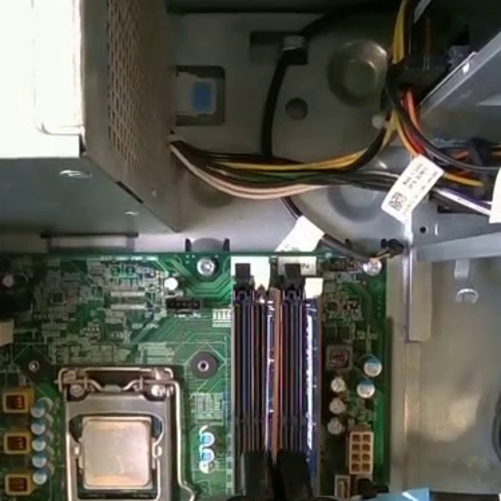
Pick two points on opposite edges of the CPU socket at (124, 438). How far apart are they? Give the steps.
Physical size ≈ 4.9 cm
Opposite edges: (67, 443), (179, 435)
Apparent size = sqrt((179 - 67)^2 + (443 - 435)^2) = 112 px
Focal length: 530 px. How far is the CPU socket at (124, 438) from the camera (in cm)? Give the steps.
Distance from the camera = focal length * physical size / apparent size = 530 * 4.9 / 112 = 23.2 cm
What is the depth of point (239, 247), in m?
0.24
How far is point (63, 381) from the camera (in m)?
0.23
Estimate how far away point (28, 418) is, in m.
0.23
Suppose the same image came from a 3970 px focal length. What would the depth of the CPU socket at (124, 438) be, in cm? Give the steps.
Distance from the camera = focal length * physical size / apparent size = 3970 * 4.9 / 112 = 173.7 cm
